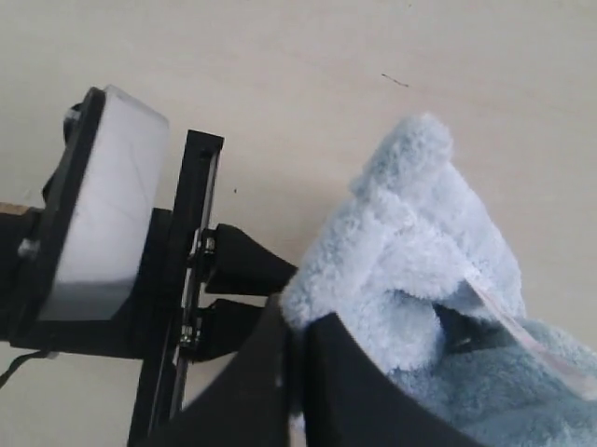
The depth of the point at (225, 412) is 6.6 cm.
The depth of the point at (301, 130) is 36.1 cm.
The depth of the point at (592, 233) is 29.7 cm.
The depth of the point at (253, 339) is 9.1 cm.
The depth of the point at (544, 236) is 30.3 cm.
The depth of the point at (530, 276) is 29.9 cm.
